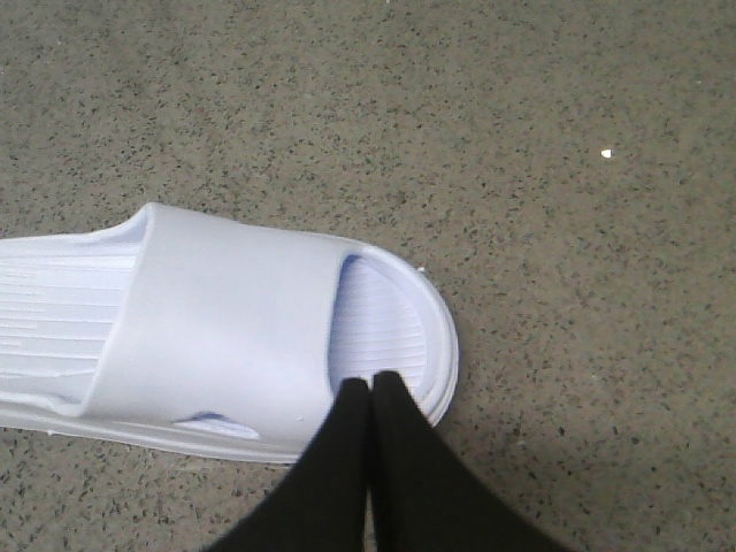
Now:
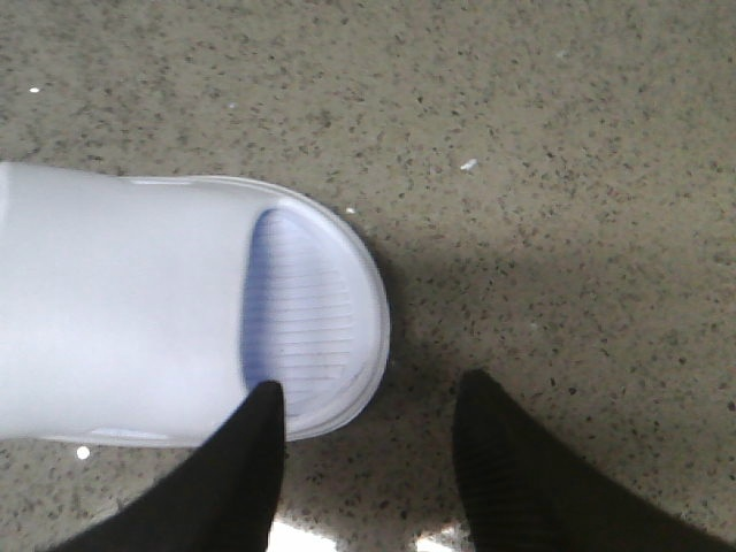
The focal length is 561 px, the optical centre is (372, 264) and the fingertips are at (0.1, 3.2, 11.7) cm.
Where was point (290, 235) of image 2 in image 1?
[370, 279]
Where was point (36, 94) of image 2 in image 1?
[167, 174]
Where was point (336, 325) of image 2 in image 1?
[409, 353]
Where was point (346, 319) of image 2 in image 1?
[418, 348]
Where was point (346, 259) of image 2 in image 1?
[419, 296]
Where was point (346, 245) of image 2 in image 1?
[420, 285]
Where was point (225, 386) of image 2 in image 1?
[315, 385]
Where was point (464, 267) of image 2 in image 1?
[525, 321]
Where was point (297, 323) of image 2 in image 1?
[374, 352]
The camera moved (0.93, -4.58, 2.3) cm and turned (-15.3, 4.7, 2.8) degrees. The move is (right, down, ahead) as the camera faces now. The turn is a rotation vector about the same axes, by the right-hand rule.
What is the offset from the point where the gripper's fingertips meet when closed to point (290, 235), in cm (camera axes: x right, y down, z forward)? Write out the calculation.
In image 1: (370, 279)
Lens distortion: small
With the camera's turn undone = (370, 279) rotated by (15.3, -4.7, -2.8) degrees = (320, 128)
Shift in y = 128 - 235 = -107 px
Pixels from centre = 128 - 264 = -136 px
Depth = (focal length * move down - pixels from centre * move ahead) / shift = (561 * (-4.58) - (-136) * 2.3) / (-107) = (-2569.38 - (-312.8)) / (-107) = -2256.58 / (-107) = 21.1 cm
Right of the camera = (x - centre x) * depth / focal length = (290 - 372) * 21.1 / 561 = -3.1 cm
Down from the camera = (y - centre y) * depth / focal length = (235 - 264) * 21.1 / 561 = -1.1 cm
Offset = (right, down, depth) - fingertips = (-3.1, -1.1, 21.1) - (0.1, 3.2, 11.7) = (-3.2, -4.3, 9.4) cm
Between the fingers? no
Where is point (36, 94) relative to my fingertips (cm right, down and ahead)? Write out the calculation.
In image 1: (167, 174)
Lens distortion: small
With the camera's turn undone = (167, 174) rotated by (15.3, -4.7, -2.8) degrees = (84, 16)
Shift in y = 16 - 94 = -78 px
Pixels from centre = 16 - 264 = -248 px
Depth = (focal length * move down - pixels from centre * move ahead) / shift = (561 * (-4.58) - (-248) * 2.3) / (-78) = (-2569.38 - (-570.4)) / (-78) = -1998.98 / (-78) = 25.6 cm
Right of the camera ~ -15.1 cm
Down from the camera ~ -7.6 cm
Offset = (right, down, depth) - fingertips = (-15.1, -7.6, 25.6) - (0.1, 3.2, 11.7) = (-15.2, -10.8, 13.9) cm
Between the fingers? no
